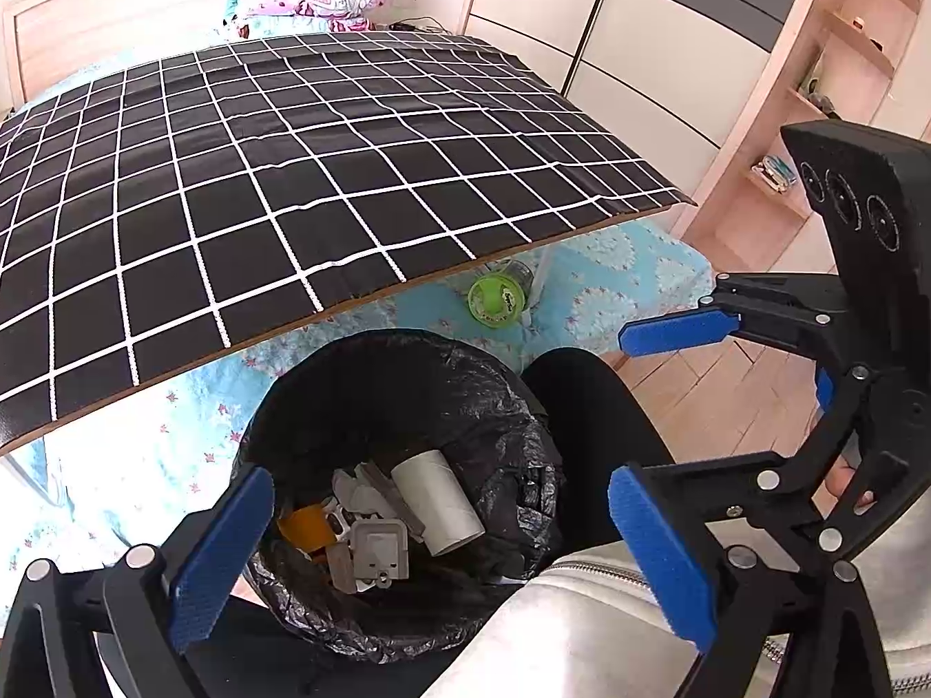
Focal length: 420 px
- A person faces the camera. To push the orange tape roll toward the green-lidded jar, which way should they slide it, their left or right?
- Left
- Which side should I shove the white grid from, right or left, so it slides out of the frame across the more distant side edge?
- Left
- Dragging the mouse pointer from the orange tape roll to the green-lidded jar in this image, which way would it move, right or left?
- Right
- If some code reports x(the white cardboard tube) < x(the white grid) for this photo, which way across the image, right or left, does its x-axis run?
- Left
